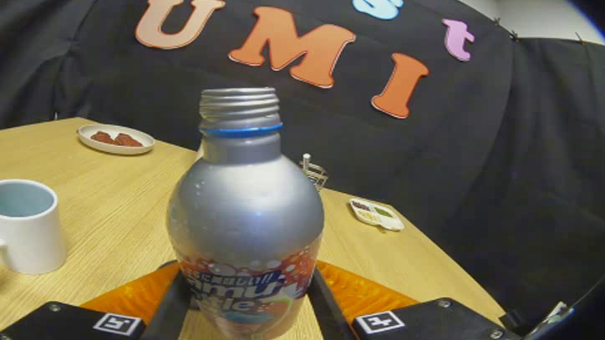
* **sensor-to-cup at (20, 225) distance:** 111 millimetres
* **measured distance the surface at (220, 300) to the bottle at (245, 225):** 49 millimetres
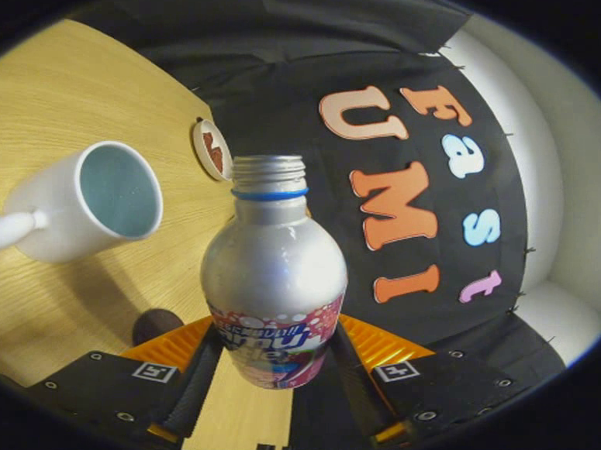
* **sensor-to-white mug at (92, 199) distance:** 146 millimetres
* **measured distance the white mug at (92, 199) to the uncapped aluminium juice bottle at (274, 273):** 170 millimetres
